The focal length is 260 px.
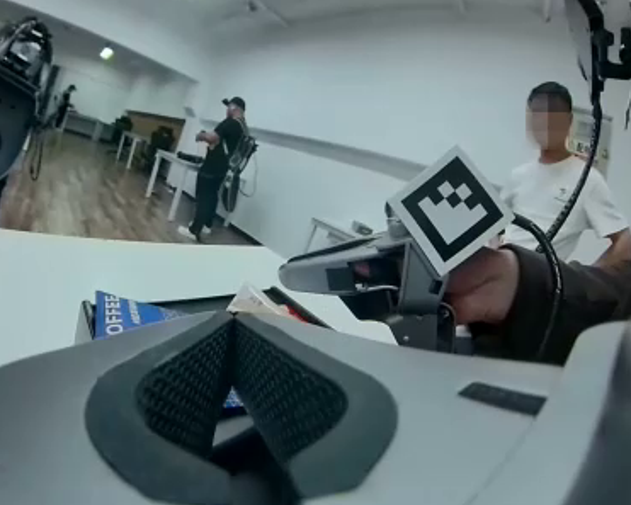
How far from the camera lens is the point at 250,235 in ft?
10.471

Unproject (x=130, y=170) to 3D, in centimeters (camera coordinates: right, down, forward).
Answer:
(-332.1, -138.5, 368.5)

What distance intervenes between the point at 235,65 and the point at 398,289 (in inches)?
165.36

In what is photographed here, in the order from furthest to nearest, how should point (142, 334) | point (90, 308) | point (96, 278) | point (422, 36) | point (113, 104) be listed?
point (113, 104), point (422, 36), point (96, 278), point (90, 308), point (142, 334)

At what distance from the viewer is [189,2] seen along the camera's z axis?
2325 millimetres

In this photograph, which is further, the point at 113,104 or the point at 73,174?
the point at 113,104

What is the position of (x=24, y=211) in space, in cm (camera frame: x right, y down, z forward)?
(-219.5, -17.1, 116.5)

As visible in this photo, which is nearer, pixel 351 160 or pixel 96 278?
pixel 96 278

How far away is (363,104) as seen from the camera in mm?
2328

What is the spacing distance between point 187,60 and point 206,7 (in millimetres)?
910

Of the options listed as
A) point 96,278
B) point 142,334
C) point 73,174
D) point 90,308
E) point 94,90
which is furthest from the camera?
point 94,90

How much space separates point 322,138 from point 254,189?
1.101 metres

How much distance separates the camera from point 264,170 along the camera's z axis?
3030 millimetres

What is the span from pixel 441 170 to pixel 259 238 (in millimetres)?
3049

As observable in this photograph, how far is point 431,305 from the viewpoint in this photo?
0.189 metres

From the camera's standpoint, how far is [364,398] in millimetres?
64

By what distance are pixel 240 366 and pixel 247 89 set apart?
380.5 centimetres

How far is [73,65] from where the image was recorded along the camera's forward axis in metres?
2.472

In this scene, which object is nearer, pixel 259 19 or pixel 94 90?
pixel 259 19

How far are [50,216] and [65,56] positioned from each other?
404.1cm

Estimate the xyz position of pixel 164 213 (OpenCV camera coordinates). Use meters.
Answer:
(-1.801, -0.416, 2.722)

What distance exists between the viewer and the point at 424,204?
0.177m

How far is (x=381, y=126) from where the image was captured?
89.50 inches
